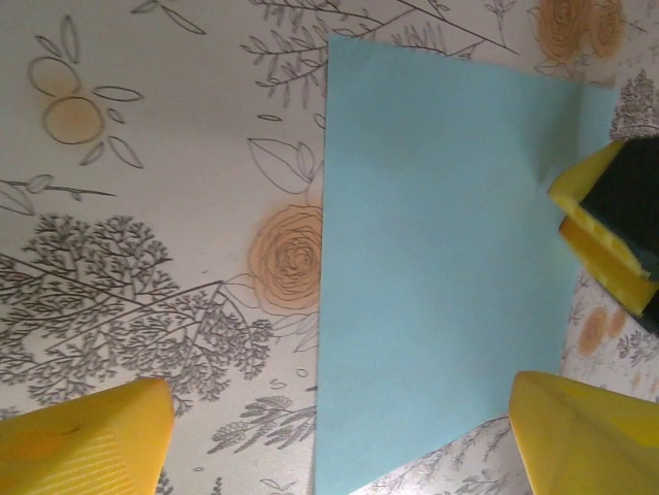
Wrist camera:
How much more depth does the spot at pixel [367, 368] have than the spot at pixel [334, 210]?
0.03 m.
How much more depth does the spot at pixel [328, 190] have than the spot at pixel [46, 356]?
0.03 m.
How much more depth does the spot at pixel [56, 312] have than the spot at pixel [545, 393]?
0.03 m.
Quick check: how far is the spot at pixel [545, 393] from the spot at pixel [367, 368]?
0.10 m.
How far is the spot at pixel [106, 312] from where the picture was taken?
0.11 m.
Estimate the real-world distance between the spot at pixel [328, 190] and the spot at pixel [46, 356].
0.10 m.
